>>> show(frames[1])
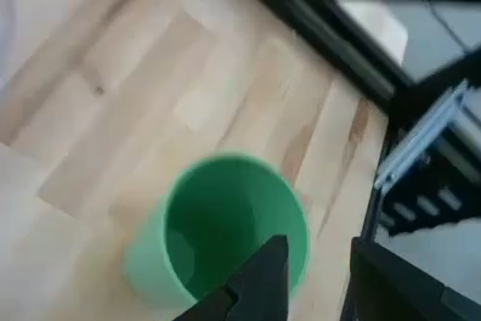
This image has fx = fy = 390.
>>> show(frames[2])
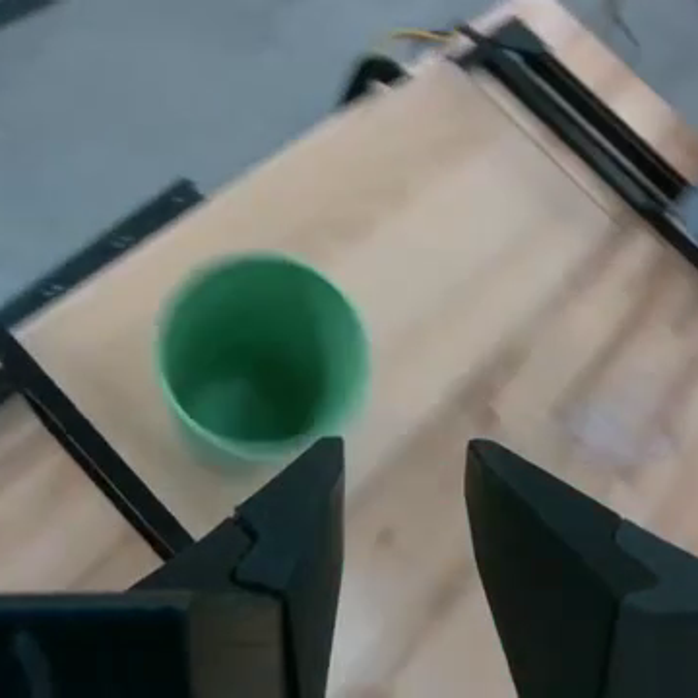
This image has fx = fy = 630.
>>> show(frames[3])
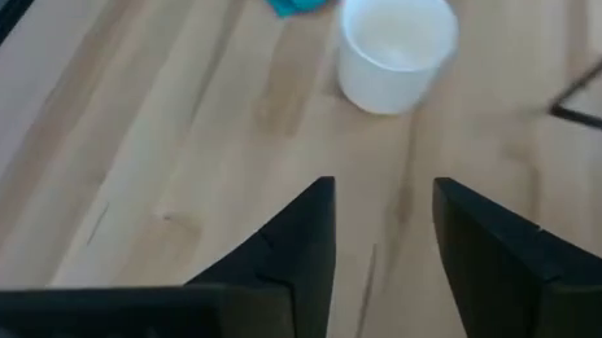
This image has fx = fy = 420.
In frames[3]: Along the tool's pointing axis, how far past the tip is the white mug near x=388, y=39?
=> 262 millimeters.
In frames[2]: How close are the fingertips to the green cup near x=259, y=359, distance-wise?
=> 243 millimeters.
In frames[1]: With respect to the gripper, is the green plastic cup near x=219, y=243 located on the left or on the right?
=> Left.
